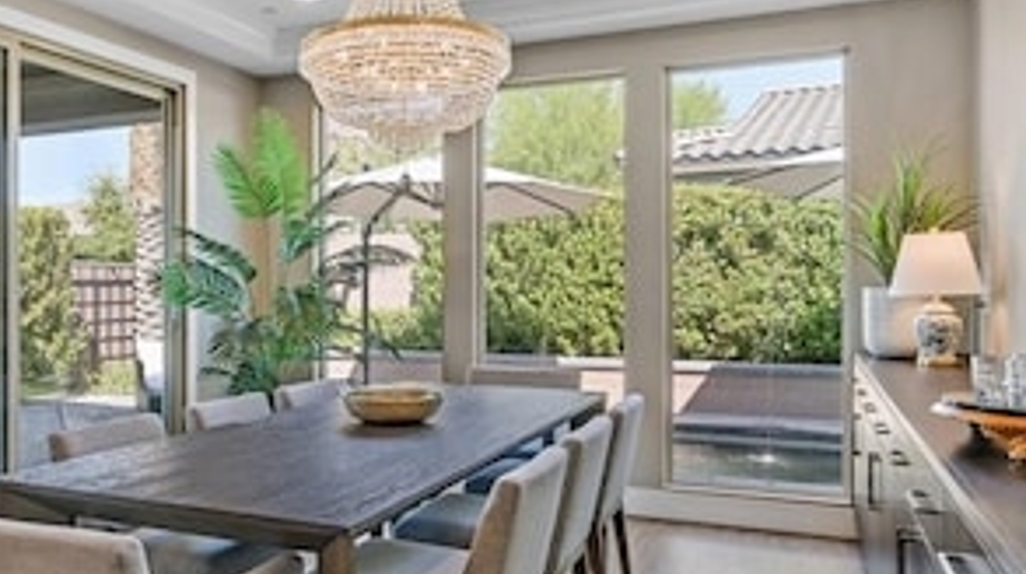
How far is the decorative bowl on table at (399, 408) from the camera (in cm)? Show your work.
Endpoints: (344, 406), (442, 403)
Actual size ≈ 33.9 cm
Size in pixels = √((442 − 344)² + (406 − 403)²) = 98 px
Focal length ≈ 900 px
Distance from the camera = focal length × actual size ÷ size in pixels = 900 × 33.9 ÷ 98 = 311.3 cm
